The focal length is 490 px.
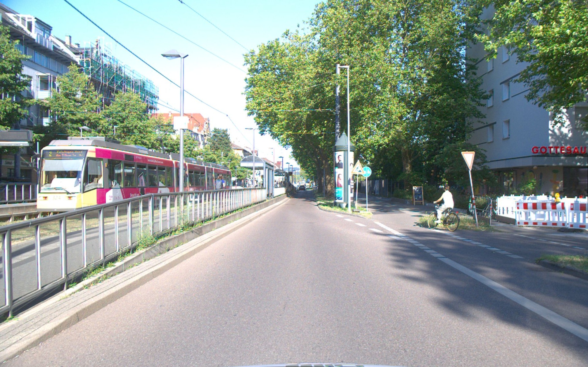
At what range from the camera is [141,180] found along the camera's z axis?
26.2 meters

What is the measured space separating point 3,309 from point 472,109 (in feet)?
122

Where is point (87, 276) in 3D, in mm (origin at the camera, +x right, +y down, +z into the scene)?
(-2963, 1287, 6925)

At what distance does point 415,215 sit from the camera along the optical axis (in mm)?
27997

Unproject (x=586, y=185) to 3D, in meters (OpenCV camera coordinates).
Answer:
(20.35, 0.31, 35.02)

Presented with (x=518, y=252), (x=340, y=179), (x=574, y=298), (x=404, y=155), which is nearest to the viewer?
(x=574, y=298)

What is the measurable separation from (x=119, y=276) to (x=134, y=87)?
73.6m

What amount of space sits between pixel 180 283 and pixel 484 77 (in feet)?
128

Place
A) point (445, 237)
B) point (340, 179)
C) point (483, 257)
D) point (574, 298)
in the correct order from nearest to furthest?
point (574, 298) < point (483, 257) < point (445, 237) < point (340, 179)

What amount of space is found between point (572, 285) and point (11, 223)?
19416 millimetres

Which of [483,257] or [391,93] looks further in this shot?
[391,93]

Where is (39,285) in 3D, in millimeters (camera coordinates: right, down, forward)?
(-3637, 1409, 6947)

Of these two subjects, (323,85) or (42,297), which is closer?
(42,297)

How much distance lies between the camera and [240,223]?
20.4m

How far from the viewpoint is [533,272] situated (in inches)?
381

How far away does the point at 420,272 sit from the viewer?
31.5 ft

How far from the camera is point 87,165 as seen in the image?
69.9 ft

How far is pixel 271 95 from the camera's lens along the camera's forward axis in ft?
182

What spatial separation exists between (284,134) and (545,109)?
103ft

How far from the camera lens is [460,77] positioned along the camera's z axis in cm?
4137

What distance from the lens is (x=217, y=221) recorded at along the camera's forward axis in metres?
16.8

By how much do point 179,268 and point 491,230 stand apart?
45.9 ft

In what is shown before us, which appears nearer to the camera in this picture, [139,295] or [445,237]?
[139,295]
